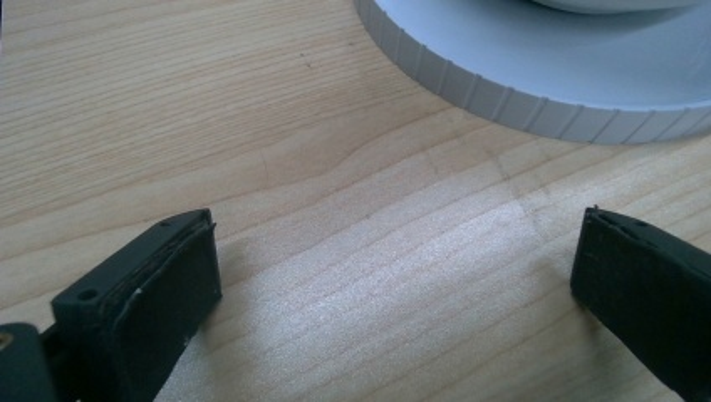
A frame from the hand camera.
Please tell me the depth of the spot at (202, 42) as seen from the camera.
14.1 centimetres.
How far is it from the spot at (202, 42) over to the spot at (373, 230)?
10.1 centimetres.
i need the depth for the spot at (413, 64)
12.6 centimetres.
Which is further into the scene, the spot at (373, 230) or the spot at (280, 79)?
The spot at (280, 79).
